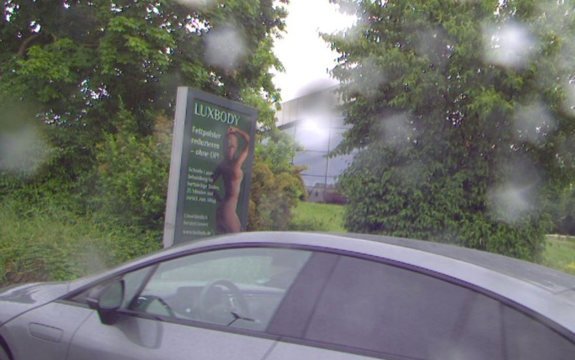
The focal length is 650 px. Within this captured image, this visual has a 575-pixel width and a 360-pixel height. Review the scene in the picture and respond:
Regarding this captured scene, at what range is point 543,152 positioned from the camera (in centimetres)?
748

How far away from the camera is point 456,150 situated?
7.20m

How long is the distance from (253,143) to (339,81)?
1.62 meters

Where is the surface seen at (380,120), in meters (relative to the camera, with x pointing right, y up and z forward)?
(1.14, 0.70, 7.86)

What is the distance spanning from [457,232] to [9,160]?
7792 mm

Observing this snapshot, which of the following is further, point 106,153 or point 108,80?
point 108,80

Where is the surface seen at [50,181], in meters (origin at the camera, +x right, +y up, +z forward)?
(-3.93, -0.05, 11.18)

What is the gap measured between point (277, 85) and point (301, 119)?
113 ft

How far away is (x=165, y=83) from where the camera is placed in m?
11.0

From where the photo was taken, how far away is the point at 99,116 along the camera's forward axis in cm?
1140

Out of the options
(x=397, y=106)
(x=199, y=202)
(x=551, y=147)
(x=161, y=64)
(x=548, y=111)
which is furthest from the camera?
(x=161, y=64)

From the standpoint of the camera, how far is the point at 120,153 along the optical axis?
10.6 metres

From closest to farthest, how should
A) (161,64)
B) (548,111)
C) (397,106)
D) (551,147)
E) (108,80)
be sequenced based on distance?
1. (548,111)
2. (551,147)
3. (397,106)
4. (161,64)
5. (108,80)

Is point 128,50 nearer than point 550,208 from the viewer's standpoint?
No

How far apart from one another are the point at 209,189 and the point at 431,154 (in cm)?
301

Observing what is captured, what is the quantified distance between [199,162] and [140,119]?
363 centimetres

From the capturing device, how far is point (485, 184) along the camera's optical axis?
8312 mm

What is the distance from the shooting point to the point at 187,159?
8.38 metres

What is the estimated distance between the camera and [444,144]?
7270 millimetres

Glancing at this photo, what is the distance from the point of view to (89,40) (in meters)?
13.8

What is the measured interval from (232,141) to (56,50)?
4.19m

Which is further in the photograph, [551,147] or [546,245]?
[546,245]

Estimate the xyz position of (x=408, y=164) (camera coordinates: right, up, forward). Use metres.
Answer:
(1.41, 0.17, 7.37)
